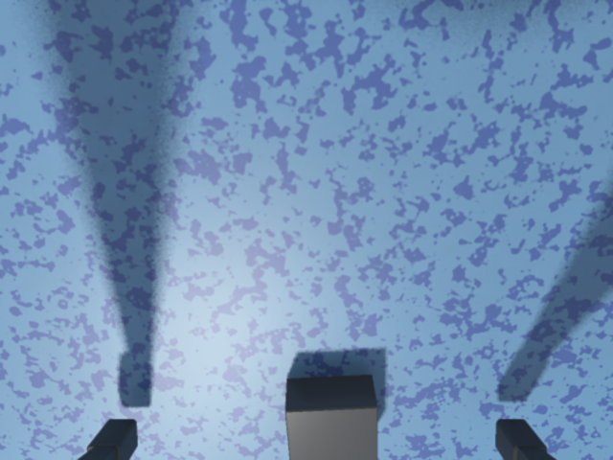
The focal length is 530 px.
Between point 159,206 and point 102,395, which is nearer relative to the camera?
point 159,206

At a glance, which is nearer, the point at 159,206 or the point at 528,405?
the point at 159,206

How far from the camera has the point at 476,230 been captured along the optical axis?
140mm

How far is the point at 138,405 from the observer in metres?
0.16

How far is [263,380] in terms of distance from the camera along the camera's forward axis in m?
0.16

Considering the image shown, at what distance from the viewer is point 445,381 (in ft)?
0.53

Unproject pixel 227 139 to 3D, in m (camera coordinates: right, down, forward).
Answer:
(-0.019, -0.022, 0.131)

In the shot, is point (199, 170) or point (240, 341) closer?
point (199, 170)

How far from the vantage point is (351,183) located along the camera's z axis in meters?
0.14

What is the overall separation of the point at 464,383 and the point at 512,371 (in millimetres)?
15

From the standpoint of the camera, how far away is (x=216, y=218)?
0.455 ft

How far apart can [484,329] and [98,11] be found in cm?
12.8

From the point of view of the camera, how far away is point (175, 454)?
6.75 inches

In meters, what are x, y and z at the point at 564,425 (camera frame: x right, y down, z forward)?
(0.081, 0.061, 0.167)

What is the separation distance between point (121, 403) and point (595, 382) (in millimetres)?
143

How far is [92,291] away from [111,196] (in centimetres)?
2.9

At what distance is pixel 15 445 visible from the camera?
6.68 inches
